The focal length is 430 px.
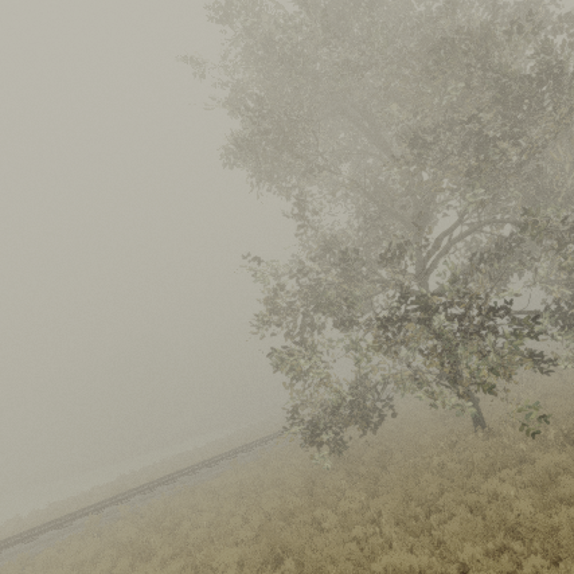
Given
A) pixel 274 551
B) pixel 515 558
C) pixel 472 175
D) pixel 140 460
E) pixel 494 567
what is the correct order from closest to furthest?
pixel 494 567
pixel 515 558
pixel 274 551
pixel 472 175
pixel 140 460

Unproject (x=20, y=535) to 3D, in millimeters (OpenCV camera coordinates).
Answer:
(-11265, 10630, 18359)

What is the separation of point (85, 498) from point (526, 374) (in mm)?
27040

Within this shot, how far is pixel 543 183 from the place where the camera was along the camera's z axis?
13870 millimetres

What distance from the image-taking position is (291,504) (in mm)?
11869

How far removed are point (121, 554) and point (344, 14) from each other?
1768cm

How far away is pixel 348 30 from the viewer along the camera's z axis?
43.2 feet

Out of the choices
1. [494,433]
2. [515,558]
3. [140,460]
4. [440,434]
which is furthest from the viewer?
[140,460]

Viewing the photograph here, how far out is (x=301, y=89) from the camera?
49.7ft

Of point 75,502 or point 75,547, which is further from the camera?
point 75,502

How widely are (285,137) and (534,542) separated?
12.4 metres

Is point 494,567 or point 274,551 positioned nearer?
point 494,567

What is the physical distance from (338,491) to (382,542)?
5698mm

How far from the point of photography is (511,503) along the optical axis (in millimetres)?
8266

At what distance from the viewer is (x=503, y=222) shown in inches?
500

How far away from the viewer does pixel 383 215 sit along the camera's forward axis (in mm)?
18063

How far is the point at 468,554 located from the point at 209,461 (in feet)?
67.1

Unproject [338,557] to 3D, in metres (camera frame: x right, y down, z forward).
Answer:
(1.00, 5.21, 7.95)

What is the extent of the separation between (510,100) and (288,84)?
7.32m

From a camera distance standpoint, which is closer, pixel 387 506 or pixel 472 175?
pixel 387 506

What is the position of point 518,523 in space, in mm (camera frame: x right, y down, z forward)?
(4370, 4469, 7639)
